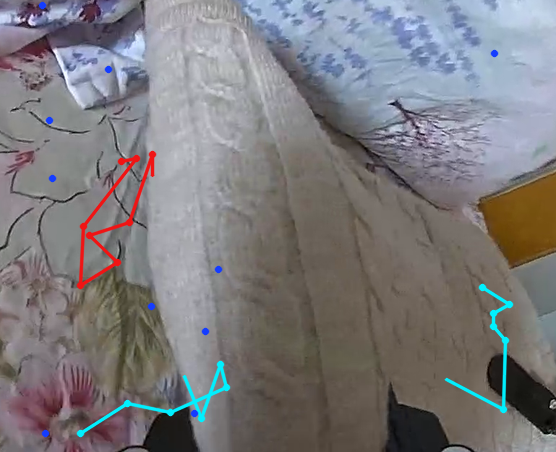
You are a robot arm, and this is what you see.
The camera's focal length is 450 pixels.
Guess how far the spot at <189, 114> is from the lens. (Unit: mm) Roughly 103 mm.
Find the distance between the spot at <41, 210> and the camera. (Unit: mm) 125 mm.
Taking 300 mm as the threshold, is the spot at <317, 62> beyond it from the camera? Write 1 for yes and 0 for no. 0
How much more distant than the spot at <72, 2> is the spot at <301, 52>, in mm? 78 mm.
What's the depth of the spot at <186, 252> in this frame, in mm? Somewhere near 89 mm.
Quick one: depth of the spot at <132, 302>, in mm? The camera is 138 mm from the spot at <132, 302>.
